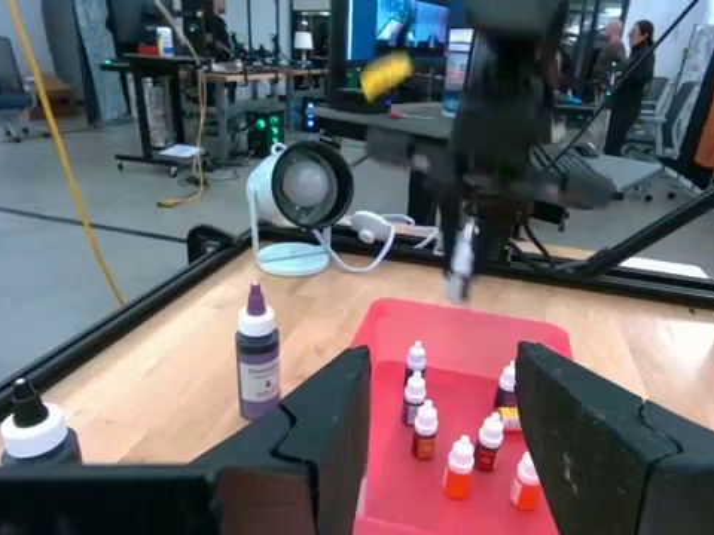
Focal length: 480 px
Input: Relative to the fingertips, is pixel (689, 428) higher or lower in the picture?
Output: In the picture, pixel (689, 428) appears lower than the fingertips.
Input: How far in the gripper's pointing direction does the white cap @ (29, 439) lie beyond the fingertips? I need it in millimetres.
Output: Approximately 110 millimetres.
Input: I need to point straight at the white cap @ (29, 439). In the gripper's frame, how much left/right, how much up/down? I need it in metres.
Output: The alignment correction needed for the white cap @ (29, 439) in the end effector's frame is 0.205 metres to the left and 0.114 metres down.
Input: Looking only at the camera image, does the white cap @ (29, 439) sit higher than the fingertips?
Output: No.
